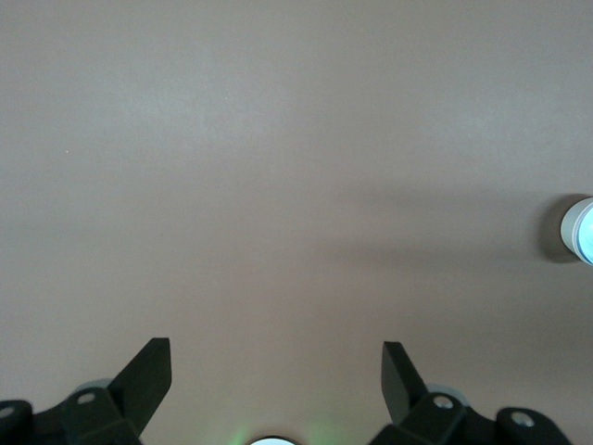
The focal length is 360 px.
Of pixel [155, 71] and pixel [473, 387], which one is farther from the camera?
pixel [473, 387]
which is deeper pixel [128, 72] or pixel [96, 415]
pixel [128, 72]
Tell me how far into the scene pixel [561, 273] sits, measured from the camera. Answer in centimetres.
61.8
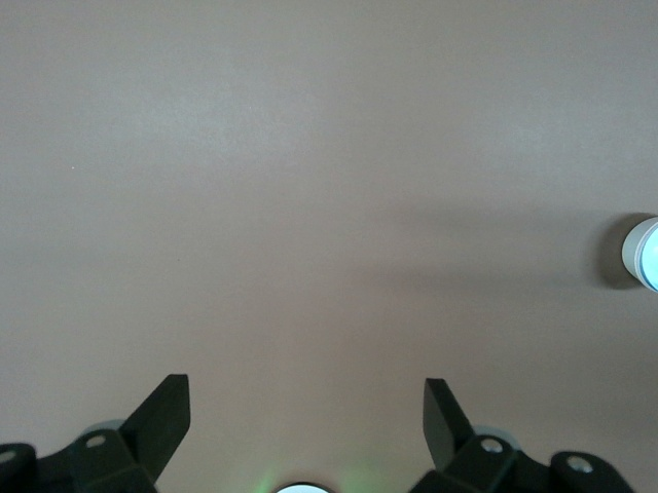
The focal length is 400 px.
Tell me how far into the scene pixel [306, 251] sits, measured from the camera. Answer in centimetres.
61.4
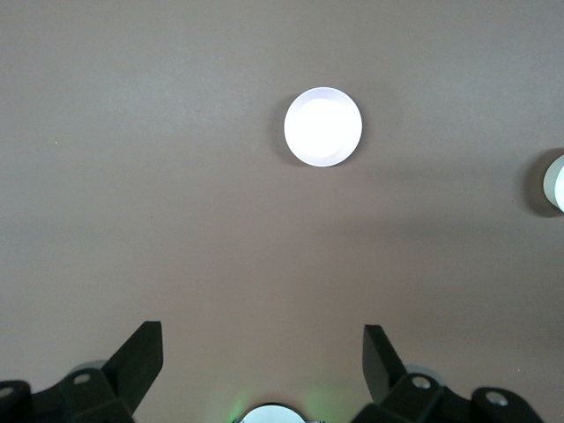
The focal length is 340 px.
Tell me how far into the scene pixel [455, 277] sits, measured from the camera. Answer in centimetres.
61.4
